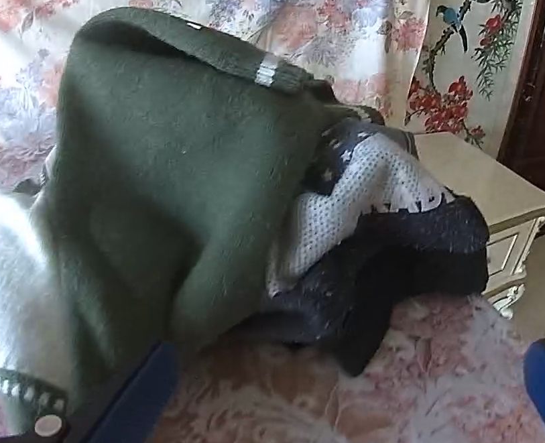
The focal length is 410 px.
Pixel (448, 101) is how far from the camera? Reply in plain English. Looks like 115.6 centimeters.
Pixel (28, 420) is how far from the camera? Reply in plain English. Looks like 16.6 centimeters.
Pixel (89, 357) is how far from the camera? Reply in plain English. Looks like 19.5 centimeters.
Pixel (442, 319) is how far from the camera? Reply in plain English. Looks like 29.4 centimeters.
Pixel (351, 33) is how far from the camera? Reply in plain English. Looks like 87.7 centimeters.
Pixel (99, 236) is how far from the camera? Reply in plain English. Looks like 23.8 centimeters.
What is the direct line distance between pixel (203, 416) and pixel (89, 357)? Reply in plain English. I get 8.2 centimeters.
